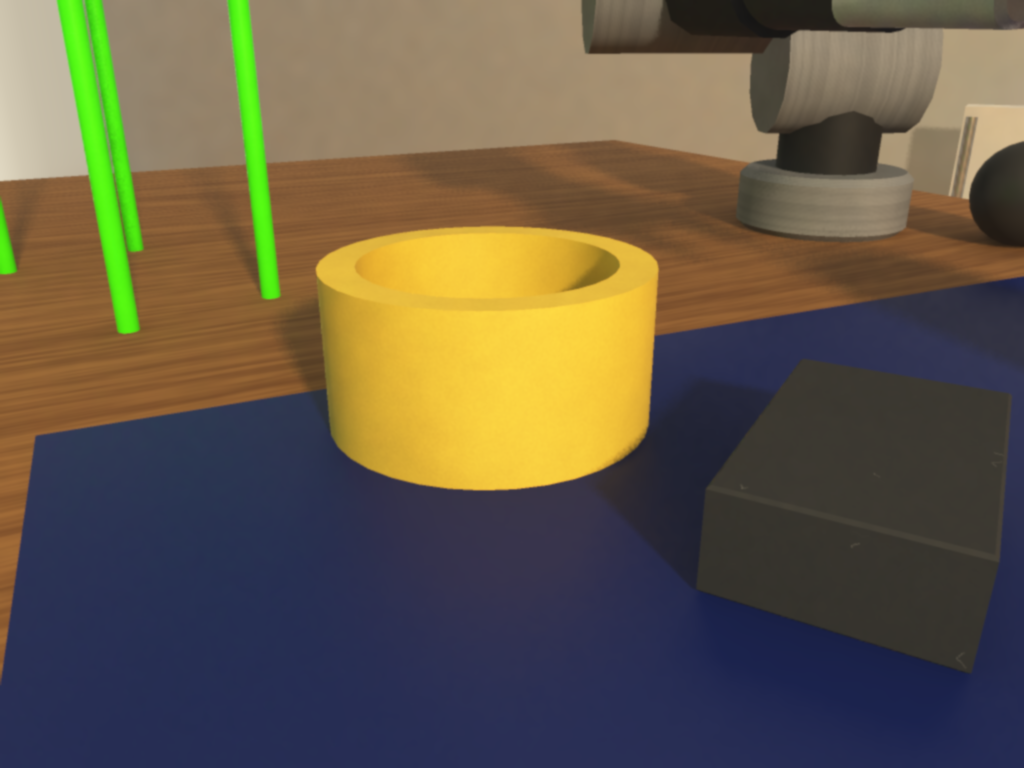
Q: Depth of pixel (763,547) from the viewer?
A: The distance between the camera and pixel (763,547) comes out to 6.6in.
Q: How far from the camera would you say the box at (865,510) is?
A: Along the camera's viewing axis, the box at (865,510) is 6.3in out.
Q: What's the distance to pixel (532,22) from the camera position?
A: Pixel (532,22) has a depth from the camera of 121.8in.
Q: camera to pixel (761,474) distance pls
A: From the viewpoint of this photo, pixel (761,474) is 6.8in away.
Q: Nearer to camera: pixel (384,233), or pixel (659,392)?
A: Between pixel (384,233) and pixel (659,392), the one more in the foreground is pixel (659,392).
